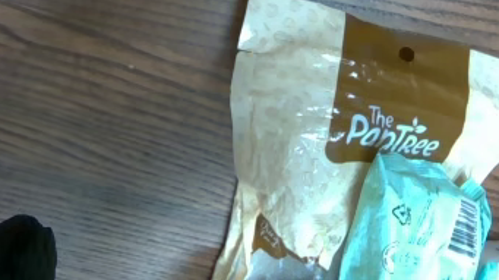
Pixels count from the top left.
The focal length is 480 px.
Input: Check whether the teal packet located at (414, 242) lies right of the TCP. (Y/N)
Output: Y
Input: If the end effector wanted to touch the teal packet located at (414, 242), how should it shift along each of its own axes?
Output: 5.8 centimeters right, 7.9 centimeters down, 7.8 centimeters forward
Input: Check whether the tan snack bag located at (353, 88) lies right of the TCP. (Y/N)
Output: Y
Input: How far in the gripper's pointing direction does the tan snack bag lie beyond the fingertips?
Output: 10.7 centimeters
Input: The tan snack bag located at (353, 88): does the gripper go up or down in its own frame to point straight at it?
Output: down
